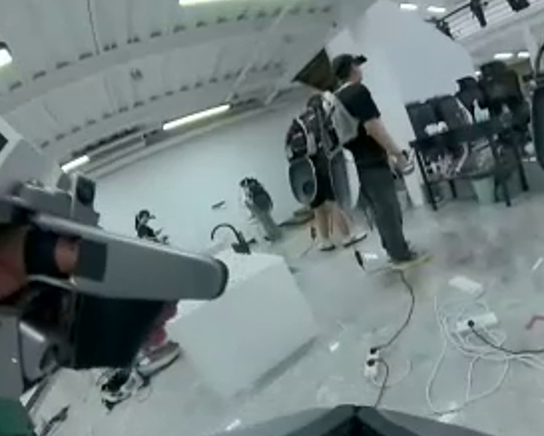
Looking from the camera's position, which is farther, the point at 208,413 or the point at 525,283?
the point at 208,413

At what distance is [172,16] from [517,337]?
11.713 ft

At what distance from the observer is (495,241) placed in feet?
5.686

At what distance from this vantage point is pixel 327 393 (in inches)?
50.21

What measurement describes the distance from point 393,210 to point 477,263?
69.3cm

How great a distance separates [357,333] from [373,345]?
0.190m

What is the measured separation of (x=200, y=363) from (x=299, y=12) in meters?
3.688

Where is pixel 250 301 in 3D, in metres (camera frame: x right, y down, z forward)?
(-0.135, 0.466, 1.701)

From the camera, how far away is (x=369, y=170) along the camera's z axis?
6.430ft

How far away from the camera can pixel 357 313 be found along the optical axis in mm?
1829

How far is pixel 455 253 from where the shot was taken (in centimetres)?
187.9

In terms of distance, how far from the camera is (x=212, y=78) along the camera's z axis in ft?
14.729

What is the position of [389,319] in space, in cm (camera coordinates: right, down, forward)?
(65.9, 58.8, 157.4)

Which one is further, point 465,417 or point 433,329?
point 433,329

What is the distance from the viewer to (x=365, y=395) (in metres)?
1.132

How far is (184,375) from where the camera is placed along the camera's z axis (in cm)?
222.1

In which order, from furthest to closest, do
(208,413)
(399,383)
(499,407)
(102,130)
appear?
(102,130) → (208,413) → (399,383) → (499,407)

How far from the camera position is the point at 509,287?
123.3cm

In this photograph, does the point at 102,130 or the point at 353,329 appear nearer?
the point at 353,329

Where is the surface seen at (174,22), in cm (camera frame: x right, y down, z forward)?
(-101.7, -185.6, 279.5)

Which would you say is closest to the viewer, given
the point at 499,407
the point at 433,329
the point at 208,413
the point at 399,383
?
the point at 499,407

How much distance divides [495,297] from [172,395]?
224.1 cm

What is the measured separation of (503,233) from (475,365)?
1321mm
